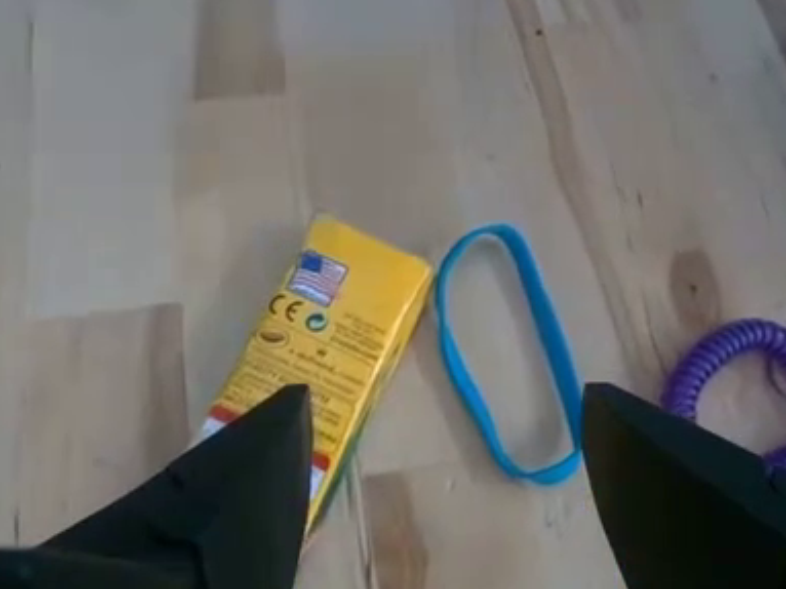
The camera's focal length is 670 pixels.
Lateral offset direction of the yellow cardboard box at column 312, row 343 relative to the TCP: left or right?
left

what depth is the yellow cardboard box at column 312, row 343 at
around 176 millimeters

